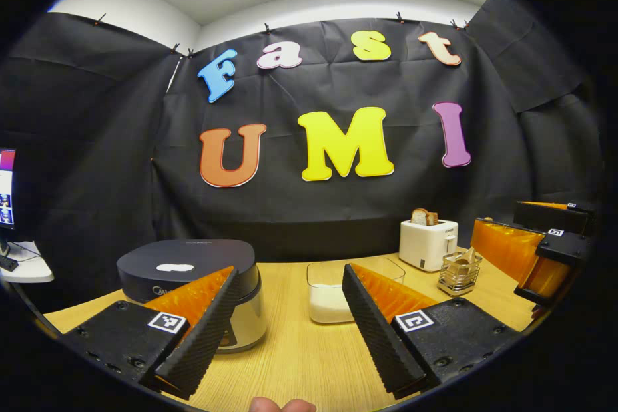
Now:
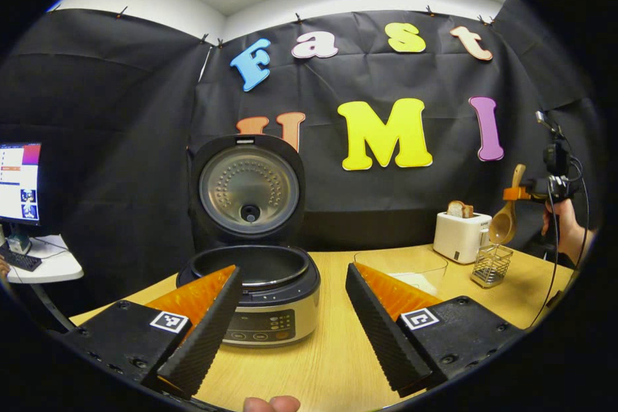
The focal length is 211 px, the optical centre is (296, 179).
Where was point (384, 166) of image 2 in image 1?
[344, 176]
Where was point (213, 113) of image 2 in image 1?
[178, 125]
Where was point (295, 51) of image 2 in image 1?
[260, 62]
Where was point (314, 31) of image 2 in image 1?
[281, 41]
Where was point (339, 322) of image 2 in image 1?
[292, 330]
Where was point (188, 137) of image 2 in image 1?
[153, 148]
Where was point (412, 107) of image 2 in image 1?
[373, 115]
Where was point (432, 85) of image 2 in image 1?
[395, 92]
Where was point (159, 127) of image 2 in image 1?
[126, 137]
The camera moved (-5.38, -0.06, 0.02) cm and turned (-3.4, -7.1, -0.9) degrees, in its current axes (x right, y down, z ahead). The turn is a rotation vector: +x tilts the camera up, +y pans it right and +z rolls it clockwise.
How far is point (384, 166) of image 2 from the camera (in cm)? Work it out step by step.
Same point in image 1: (344, 176)
Lens distortion: too large to triangulate
Depth by eye ≈ 69.1 cm
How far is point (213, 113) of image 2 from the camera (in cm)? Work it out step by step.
Same point in image 1: (178, 125)
Lens distortion: too large to triangulate
Depth by eye ≈ 95.3 cm
